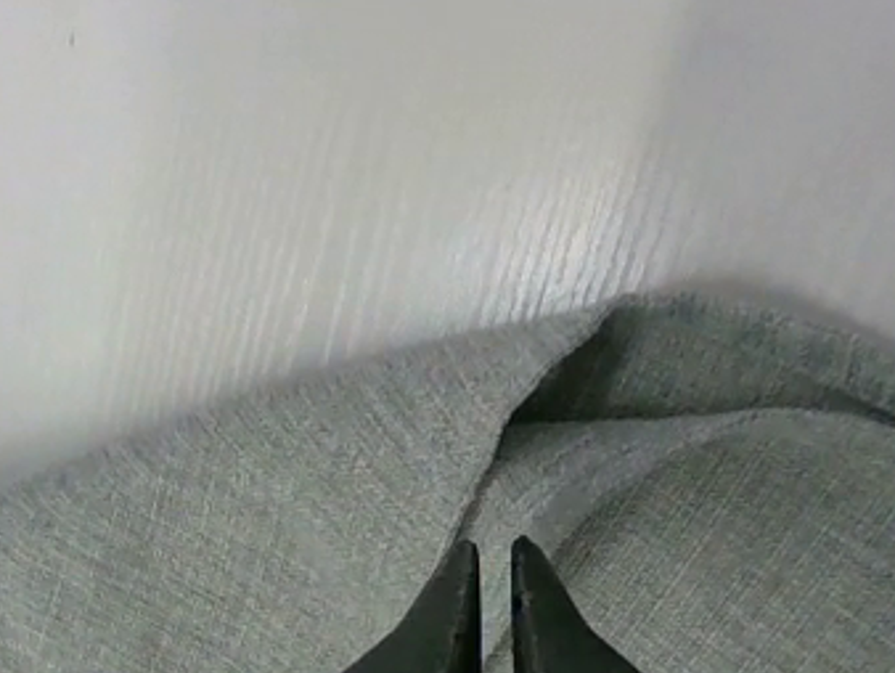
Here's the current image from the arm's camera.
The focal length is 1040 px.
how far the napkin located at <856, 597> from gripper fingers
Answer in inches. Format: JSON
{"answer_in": 2.3}

